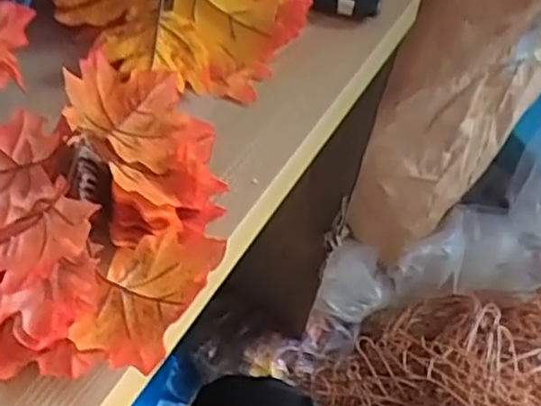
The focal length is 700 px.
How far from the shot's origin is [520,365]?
43.30 inches

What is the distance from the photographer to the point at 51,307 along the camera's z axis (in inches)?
14.05

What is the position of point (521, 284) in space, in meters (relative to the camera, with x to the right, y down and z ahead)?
(0.459, 0.150, 1.285)

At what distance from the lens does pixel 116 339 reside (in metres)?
0.357

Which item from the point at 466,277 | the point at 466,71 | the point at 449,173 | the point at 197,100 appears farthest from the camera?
the point at 466,277

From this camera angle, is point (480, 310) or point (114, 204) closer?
point (114, 204)

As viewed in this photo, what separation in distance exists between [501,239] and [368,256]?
240mm

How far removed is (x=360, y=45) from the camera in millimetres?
627

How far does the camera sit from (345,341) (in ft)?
3.964

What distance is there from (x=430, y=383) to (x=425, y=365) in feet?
0.114

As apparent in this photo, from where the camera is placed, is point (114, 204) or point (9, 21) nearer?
point (114, 204)

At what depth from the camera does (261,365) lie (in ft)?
3.785

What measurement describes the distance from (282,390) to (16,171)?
32.7cm

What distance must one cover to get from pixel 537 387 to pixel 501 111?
16.85 inches

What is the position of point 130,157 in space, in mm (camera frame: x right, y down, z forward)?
(-83, -27, 419)

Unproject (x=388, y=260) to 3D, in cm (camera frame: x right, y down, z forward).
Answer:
(21.9, 10.7, 130.1)

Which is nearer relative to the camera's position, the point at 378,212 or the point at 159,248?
the point at 159,248

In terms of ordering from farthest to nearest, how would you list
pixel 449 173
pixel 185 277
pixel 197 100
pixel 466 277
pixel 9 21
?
pixel 466 277 > pixel 449 173 > pixel 197 100 > pixel 9 21 > pixel 185 277

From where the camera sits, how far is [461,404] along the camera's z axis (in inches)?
41.25

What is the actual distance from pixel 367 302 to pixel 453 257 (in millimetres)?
163

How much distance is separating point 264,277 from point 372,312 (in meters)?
0.263

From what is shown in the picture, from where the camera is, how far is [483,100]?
3.333 ft

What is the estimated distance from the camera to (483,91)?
0.993 m
